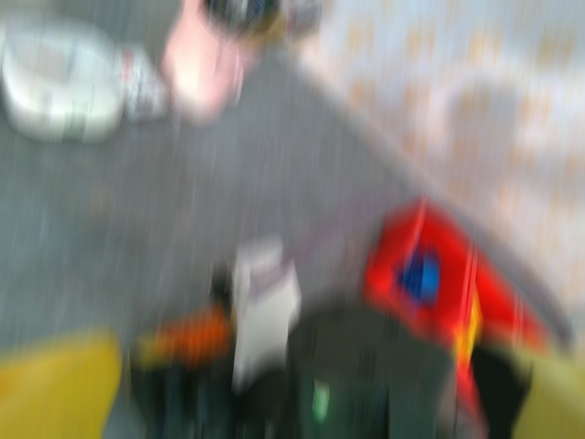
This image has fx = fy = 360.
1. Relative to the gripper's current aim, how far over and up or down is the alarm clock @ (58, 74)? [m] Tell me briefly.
About 0.205 m to the left and 0.051 m up.
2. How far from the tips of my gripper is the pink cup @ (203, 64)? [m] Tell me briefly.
It's 0.354 m.
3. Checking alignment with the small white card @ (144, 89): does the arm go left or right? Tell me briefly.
Easy: left.
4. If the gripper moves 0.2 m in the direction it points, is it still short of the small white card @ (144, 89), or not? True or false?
true
